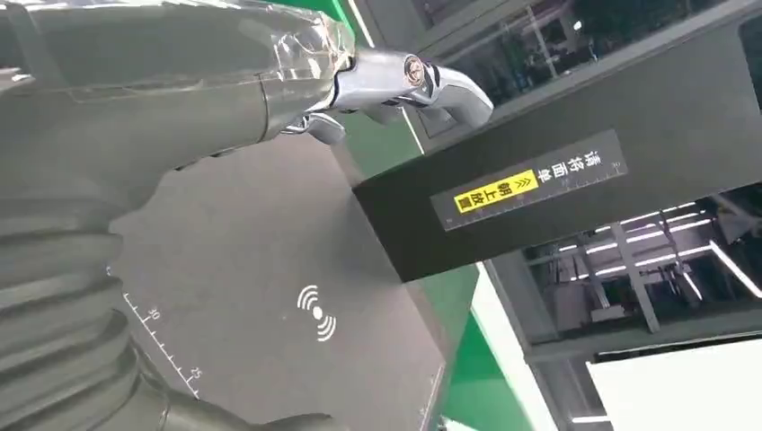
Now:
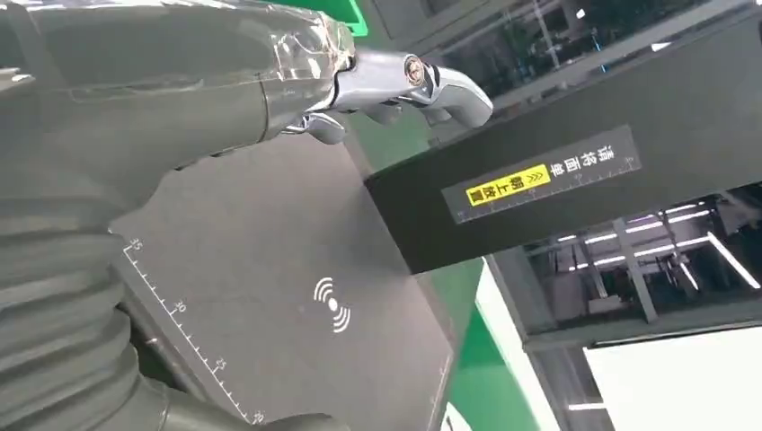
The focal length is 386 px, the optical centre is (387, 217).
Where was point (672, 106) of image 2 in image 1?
[658, 110]
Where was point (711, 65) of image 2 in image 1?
[694, 68]
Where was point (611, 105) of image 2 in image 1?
[597, 110]
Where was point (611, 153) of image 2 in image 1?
[597, 159]
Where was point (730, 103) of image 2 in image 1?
[716, 107]
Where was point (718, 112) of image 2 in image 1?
[704, 116]
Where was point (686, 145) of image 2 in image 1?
[673, 149]
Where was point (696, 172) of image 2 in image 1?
[685, 177]
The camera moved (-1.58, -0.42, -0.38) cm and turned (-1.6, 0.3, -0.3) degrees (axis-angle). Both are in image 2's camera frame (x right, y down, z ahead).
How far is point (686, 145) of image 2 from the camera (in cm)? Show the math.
Same point in image 1: (673, 149)
Lens distortion: small
Corrected for the turn = (673, 149) rotated by (1.6, -0.3, 0.3) degrees = (672, 140)
Parallax in x = 672 - 686 = -14 px
Pixels from centre = 672 - 387 = 285 px
Depth = (focal length · move right - pixels from centre · move ahead) / parallax = (386 · (-1.58) - 285 · (-0.38)) / (-14) = (-609.88 - (-108.3)) / (-14) = -501.58 / (-14) = 35.8 cm
